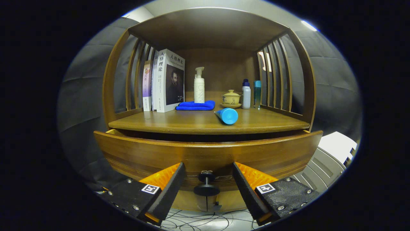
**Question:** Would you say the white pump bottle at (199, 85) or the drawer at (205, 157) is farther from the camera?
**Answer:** the white pump bottle

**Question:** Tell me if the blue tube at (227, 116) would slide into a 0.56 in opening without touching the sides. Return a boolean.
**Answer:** false

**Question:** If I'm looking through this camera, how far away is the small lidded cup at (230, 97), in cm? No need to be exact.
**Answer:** about 39 cm

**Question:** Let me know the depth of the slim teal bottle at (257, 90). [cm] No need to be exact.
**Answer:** about 41 cm

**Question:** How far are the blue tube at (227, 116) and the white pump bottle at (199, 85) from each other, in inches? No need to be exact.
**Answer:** about 10 in

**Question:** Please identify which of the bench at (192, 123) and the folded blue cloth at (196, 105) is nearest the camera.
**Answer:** the bench

